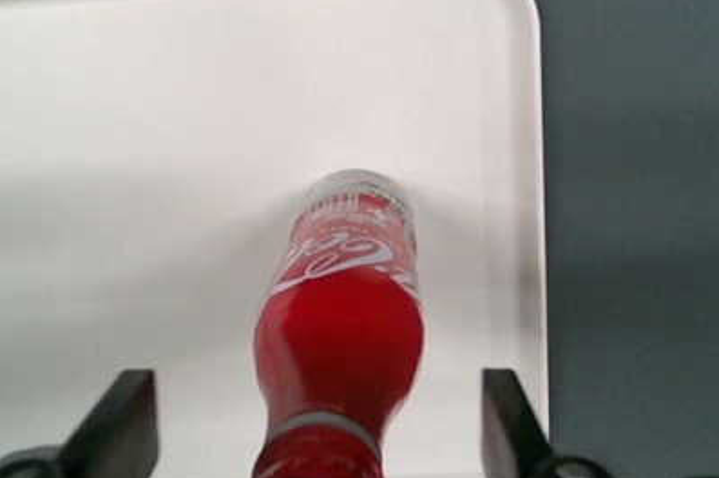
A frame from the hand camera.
lateral correction for the tray at 40,174 ... left
in-hand camera vertical offset from the gripper axis to the tray at 40,174 ... up: 0.023 m
end effector to the coke bottle at 337,353 axial ... 0.025 m
the tray at 40,174 distance along gripper axis ... 0.165 m
